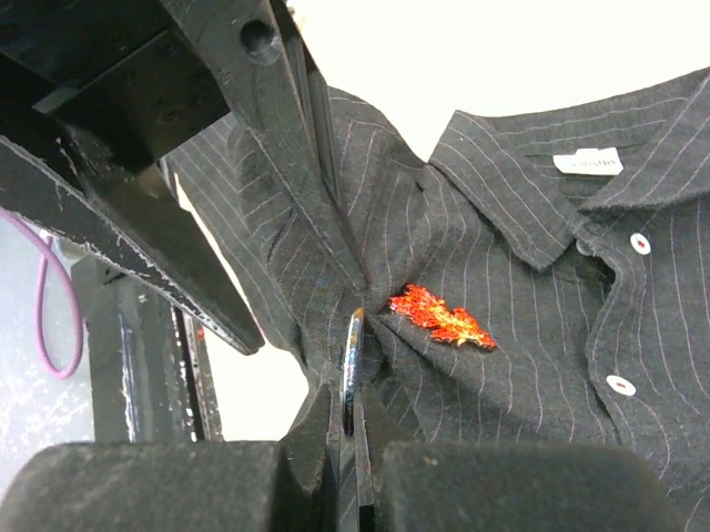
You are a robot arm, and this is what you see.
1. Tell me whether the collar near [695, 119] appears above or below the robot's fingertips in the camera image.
Above.
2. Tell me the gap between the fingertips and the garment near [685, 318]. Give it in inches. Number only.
7.1
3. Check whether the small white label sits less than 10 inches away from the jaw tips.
Yes.
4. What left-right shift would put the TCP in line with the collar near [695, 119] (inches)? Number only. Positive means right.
6.8
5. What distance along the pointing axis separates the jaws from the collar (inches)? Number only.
5.6
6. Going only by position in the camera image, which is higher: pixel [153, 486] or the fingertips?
The fingertips.
